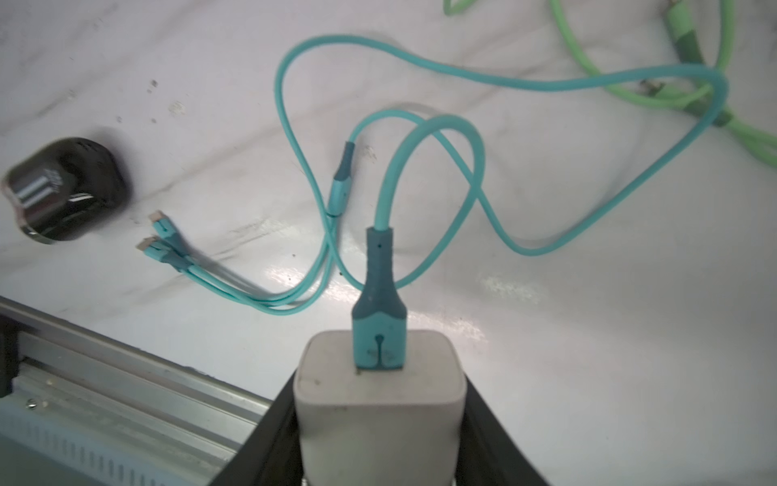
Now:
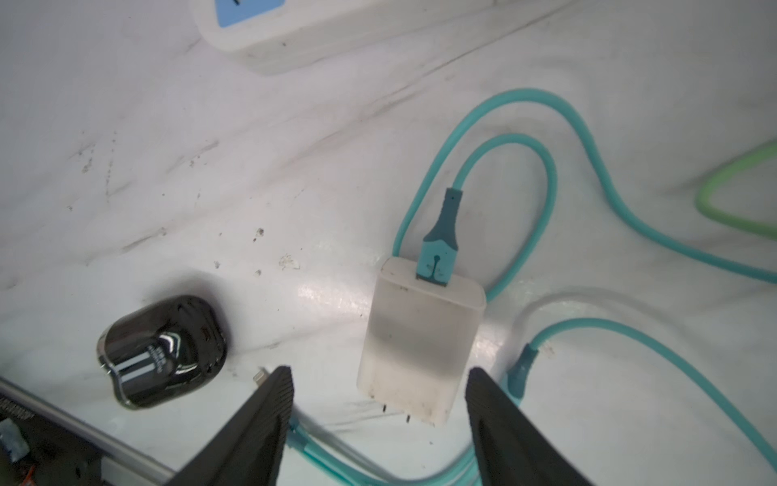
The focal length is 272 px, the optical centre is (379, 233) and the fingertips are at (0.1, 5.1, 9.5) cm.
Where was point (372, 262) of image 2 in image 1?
[246, 99]
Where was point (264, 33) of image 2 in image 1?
out of view
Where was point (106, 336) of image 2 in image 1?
[10, 175]
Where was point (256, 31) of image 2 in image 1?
out of view
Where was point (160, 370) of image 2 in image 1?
[57, 191]
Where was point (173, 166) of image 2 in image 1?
[78, 31]
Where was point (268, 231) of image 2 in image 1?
[159, 83]
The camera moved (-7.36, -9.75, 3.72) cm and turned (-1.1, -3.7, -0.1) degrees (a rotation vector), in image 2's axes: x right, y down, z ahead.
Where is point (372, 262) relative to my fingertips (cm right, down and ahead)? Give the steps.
Match in image 1: (246, 99)
Lens distortion: small, but non-square pixels can throw off triangulation
Depth ≈ 14.2 cm
Right of the camera = (x - centre x) · depth / focal length = (372 - 379) · 14.2 / 272 = -0.4 cm
Down from the camera = (y - centre y) · depth / focal length = (262 - 233) · 14.2 / 272 = 1.5 cm
From the fingertips = (right, down, depth) - fingertips = (-0.4, 1.5, 14.2) - (0.1, 5.1, 9.5) = (-0.5, -3.6, 4.7) cm
Would the fingertips close on that exact spot? no
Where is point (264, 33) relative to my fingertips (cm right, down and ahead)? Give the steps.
Match in image 1: out of view, so can't triangulate
Depth ≈ 11.4 cm
Right of the camera ≈ -4.8 cm
Down from the camera ≈ -7.8 cm
From the fingertips = (right, down, depth) - fingertips = (-4.8, -7.8, 11.4) - (0.1, 5.1, 9.5) = (-4.9, -12.9, 1.9) cm
Would the fingertips close on that exact spot? no
